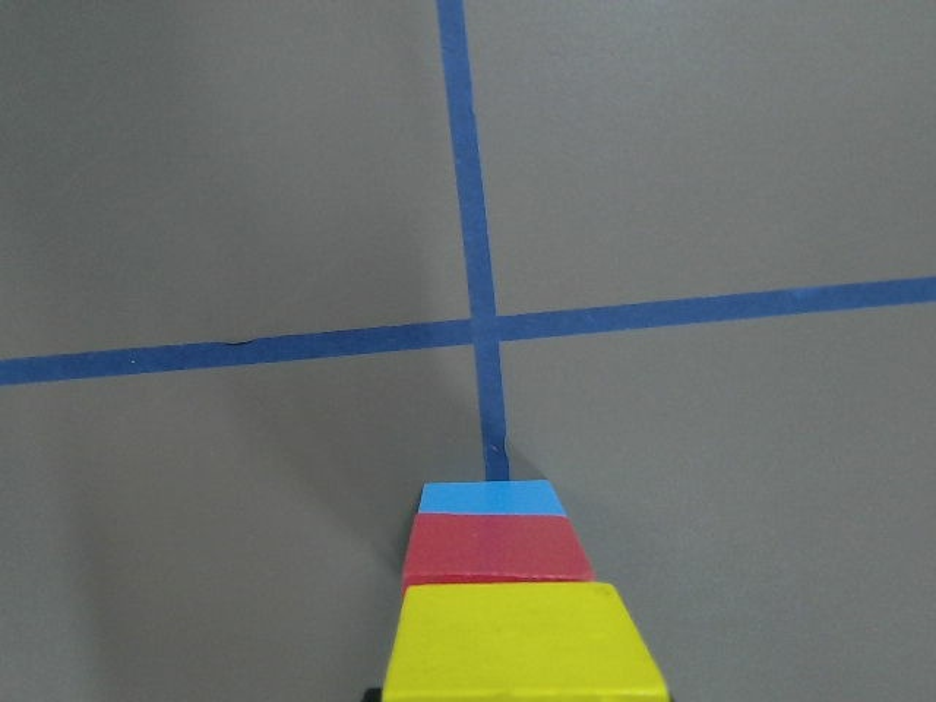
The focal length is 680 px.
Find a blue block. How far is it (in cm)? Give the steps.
Pixel: (495, 500)
Edges: (421, 497), (557, 497)
Size in pixels = 557 - 421 = 136 px
Actual size ≈ 5.0 cm
Depth = focal length * actual size / size in pixels = 680 * 5.0 / 136 = 25.0 cm
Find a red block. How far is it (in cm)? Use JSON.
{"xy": [497, 550], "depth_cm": 20.1}
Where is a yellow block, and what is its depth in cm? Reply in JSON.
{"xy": [518, 644], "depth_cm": 14.6}
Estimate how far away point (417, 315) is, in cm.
26.6
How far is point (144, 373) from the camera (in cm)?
26.6
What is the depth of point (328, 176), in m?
0.26
